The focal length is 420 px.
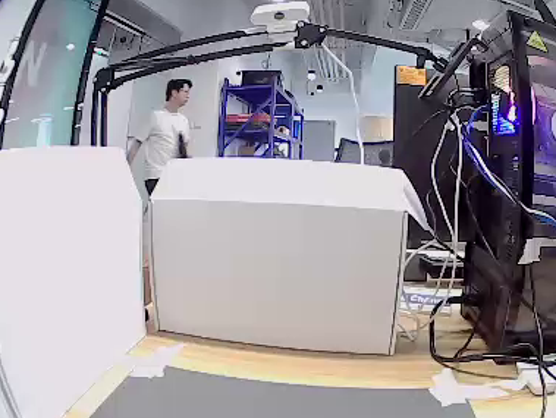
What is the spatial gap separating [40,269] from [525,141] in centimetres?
56.3

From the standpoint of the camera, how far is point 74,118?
9.327ft

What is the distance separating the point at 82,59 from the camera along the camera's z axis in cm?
275.8

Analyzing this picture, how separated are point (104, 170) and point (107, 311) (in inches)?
6.71

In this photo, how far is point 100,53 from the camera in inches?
139.77

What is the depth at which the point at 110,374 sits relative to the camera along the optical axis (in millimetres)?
421

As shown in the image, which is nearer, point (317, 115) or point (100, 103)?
point (100, 103)

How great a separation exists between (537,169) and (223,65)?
5.60 meters

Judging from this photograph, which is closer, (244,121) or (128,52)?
(128,52)

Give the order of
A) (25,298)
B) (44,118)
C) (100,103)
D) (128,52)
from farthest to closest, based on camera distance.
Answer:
(128,52) → (44,118) → (100,103) → (25,298)

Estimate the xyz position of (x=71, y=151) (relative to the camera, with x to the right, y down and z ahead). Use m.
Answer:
(-0.227, -0.067, 0.370)

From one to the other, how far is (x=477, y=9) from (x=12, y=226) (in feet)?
16.32

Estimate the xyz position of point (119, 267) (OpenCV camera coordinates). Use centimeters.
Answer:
(-20.7, 7.0, 48.7)

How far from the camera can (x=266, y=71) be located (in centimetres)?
523.0

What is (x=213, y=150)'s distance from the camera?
5555mm

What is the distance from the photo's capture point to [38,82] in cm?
226.6

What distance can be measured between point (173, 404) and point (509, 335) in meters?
0.42

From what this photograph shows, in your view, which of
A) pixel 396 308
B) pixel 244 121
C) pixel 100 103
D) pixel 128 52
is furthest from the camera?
pixel 244 121

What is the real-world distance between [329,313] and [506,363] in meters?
0.26

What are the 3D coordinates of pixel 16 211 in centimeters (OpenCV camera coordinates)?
(-23.9, -0.6, 27.3)

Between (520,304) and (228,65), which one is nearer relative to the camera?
(520,304)

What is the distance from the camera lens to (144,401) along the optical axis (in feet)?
1.23

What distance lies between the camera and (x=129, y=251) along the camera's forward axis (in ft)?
1.70
